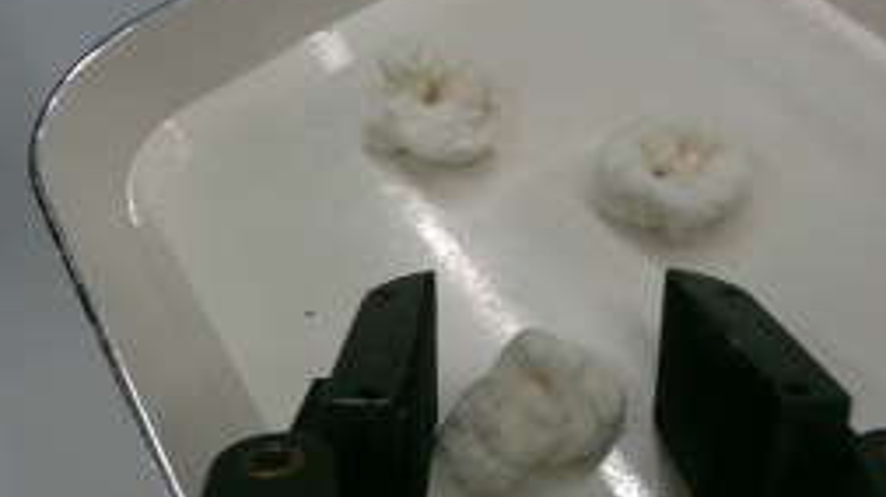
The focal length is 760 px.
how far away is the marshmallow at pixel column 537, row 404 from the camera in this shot The camera is 0.106 m from the marshmallow at pixel column 537, row 404.
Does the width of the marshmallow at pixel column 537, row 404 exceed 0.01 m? yes
